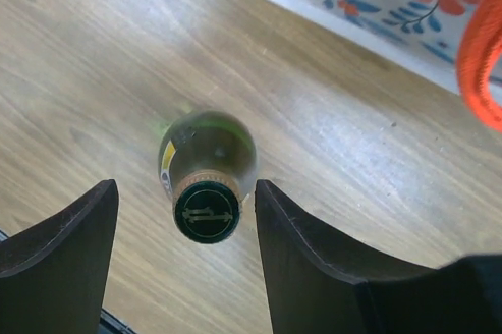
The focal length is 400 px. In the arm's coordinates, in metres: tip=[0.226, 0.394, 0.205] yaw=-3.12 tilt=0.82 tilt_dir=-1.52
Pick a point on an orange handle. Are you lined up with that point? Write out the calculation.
Orange handle: at (494, 53)
Spot straight below the gripper: (185, 187)
Offset right in the picture: about 0.119 m
Offset up in the picture: about 0.050 m
Picture right, in the arm's axes = (cos(yaw), sin(yaw)) = (cos(-3.12), sin(-3.12)) = (-1.000, -0.022)
Picture up, in the arm's axes = (-sin(yaw), cos(yaw)) = (0.022, -1.000)
Move = offset right * picture right + offset up * picture up = 0.119 * (-1.000, -0.022) + 0.050 * (0.022, -1.000) = (-0.118, -0.053) m
New position = tip + move = (0.226, 0.394) + (-0.118, -0.053) = (0.108, 0.341) m
Distance to move = sqrt((-0.118)^2 + (-0.053)^2) = 0.129 m
Lined up (within 0.02 m)? 0.129 >= 0.02, so no
